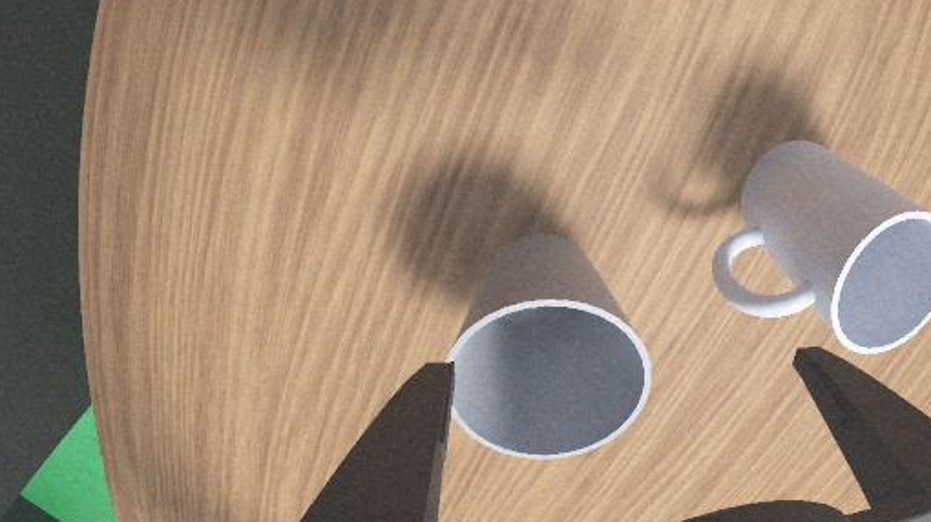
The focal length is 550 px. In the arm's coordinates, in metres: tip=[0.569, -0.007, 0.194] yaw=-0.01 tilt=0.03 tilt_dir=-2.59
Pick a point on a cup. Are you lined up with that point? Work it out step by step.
Cup: pixel (546, 354)
Spot straight below the gripper: (582, 189)
Error right in the picture ~ -0.017 m
Error up in the picture ~ -0.091 m
Picture right, in the arm's axes = (cos(yaw), sin(yaw)) = (cos(-0.01), sin(-0.01)) = (1.000, -0.010)
Picture up, in the arm's axes = (-sin(yaw), cos(yaw)) = (0.010, 1.000)
Move = error right * picture right + error up * picture up = -0.017 * (1.000, -0.010) + (-0.091) * (0.010, 1.000) = (-0.018, -0.091) m
Target = tip + move = (0.569, -0.007) + (-0.018, -0.091) = (0.551, -0.098) m
Length of the move = sqrt((-0.018)**2 + (-0.091)**2) = 0.093 m
Lined up (within 0.02 m)? 0.093 >= 0.02, so no
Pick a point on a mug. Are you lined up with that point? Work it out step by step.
Mug: pixel (826, 236)
Spot straight below the gripper: (582, 189)
Error right in the picture ~ 0.097 m
Error up in the picture ~ 0.012 m (measured parallel to the ground, though from here the point appears below the landing spot)
Picture right, in the arm's axes = (cos(yaw), sin(yaw)) = (cos(-0.01), sin(-0.01)) = (1.000, -0.010)
Picture up, in the arm's axes = (-sin(yaw), cos(yaw)) = (0.010, 1.000)
Move = error right * picture right + error up * picture up = 0.097 * (1.000, -0.010) + 0.012 * (0.010, 1.000) = (0.097, 0.011) m
Target = tip + move = (0.569, -0.007) + (0.097, 0.011) = (0.666, 0.004) m
Length of the move = sqrt(0.097**2 + 0.011**2) = 0.098 m
Lined up (within 0.02 m)? 0.098 >= 0.02, so no
